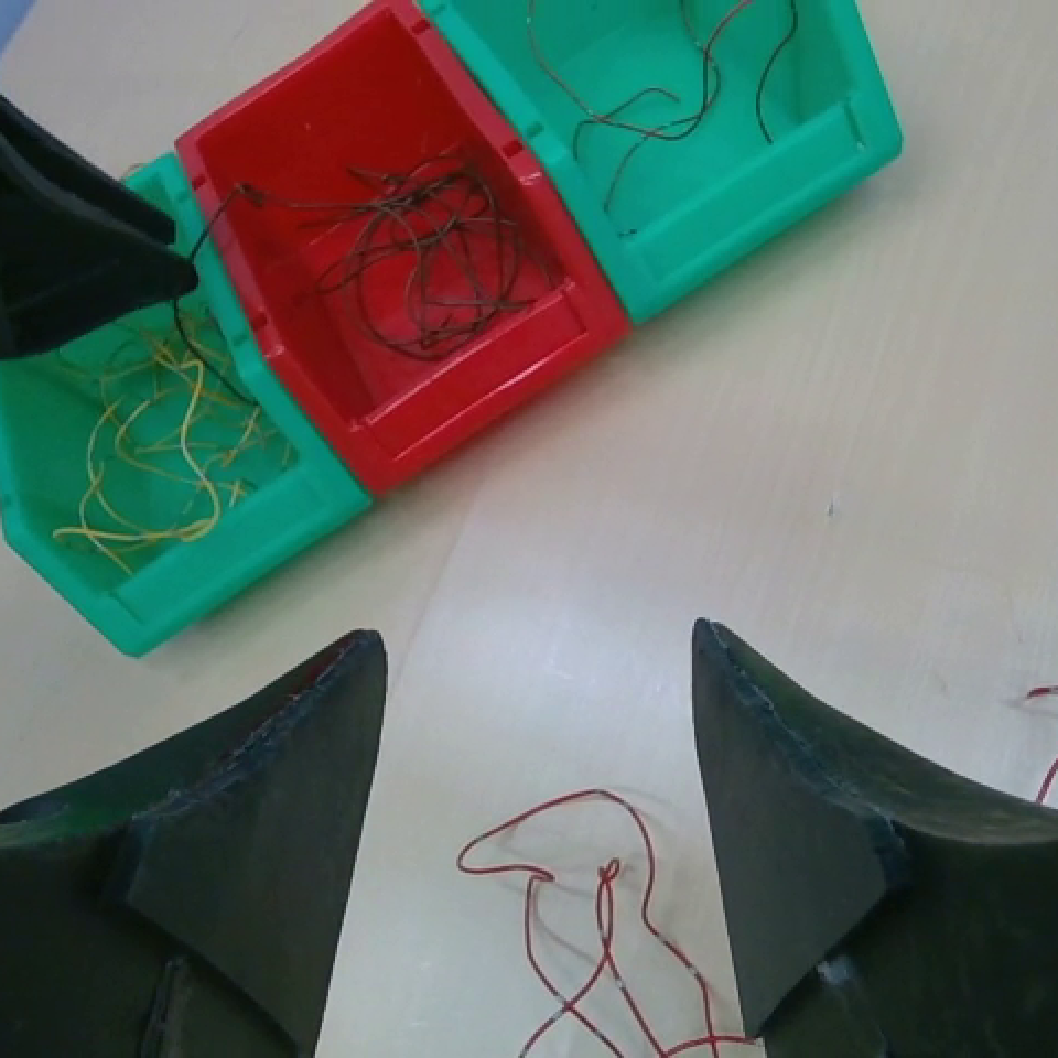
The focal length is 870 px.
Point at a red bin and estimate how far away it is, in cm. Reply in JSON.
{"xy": [378, 100], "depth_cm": 38.8}
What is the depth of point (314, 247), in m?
0.422
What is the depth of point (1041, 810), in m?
0.072
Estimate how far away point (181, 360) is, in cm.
42.5
